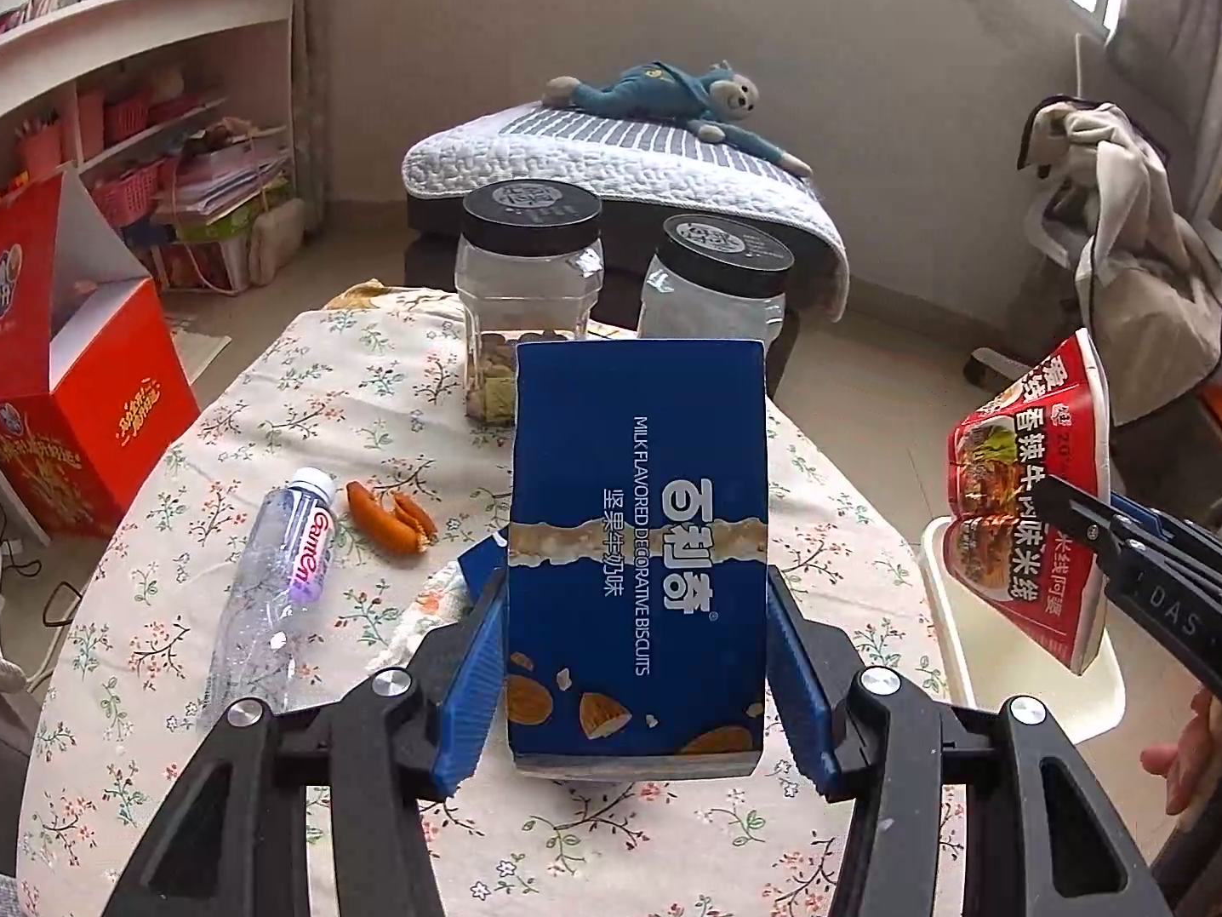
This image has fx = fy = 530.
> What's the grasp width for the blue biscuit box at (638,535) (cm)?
5.4
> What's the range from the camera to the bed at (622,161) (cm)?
56.4
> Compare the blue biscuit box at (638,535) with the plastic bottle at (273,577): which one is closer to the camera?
blue biscuit box
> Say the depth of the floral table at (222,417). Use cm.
35.0
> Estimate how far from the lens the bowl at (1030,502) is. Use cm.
17.7
